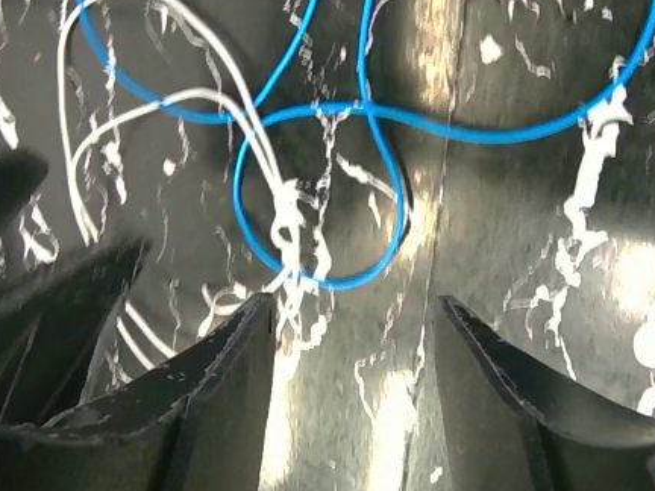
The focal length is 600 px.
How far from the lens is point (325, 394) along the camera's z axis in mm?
251

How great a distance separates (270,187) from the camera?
220 mm

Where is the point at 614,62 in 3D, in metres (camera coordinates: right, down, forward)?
(0.074, -0.047, 0.147)

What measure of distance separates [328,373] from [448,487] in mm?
66

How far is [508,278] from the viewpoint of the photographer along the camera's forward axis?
0.187m

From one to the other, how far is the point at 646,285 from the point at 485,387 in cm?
10.5

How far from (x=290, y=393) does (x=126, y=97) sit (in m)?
0.140

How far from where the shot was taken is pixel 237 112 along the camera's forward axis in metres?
0.209

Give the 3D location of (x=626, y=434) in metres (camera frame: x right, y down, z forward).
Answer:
(0.032, 0.020, 0.062)

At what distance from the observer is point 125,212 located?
26.6 cm

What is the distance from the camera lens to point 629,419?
7.2 cm

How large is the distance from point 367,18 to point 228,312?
0.140 metres

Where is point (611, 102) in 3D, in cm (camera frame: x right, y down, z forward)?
(7.5, -3.8, 15.2)

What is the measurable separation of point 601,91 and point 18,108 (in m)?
0.244

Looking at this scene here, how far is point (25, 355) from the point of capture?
15.4 cm

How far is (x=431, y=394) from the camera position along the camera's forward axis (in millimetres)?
223

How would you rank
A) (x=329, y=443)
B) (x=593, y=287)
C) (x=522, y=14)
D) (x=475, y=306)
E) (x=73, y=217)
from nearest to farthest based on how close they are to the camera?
(x=522, y=14) → (x=593, y=287) → (x=475, y=306) → (x=329, y=443) → (x=73, y=217)

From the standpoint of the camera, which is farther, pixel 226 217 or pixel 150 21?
pixel 226 217

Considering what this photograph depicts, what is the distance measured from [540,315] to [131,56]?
17.6 cm

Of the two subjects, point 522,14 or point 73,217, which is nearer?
point 522,14

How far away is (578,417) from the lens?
0.238 feet

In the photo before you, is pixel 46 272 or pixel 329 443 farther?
pixel 329 443

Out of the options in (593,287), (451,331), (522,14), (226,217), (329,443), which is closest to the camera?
(451,331)
